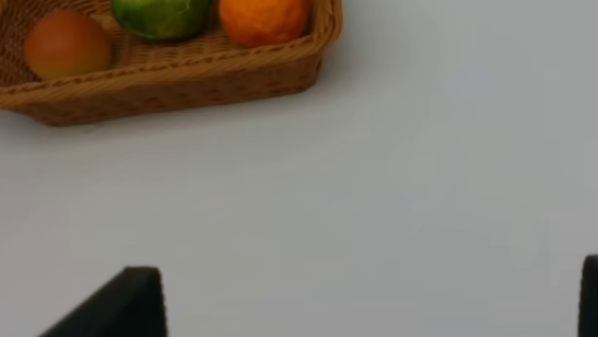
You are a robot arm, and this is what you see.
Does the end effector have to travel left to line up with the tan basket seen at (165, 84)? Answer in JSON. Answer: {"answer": true}
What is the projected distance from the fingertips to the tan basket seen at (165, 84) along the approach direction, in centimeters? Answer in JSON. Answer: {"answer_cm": 38.9}
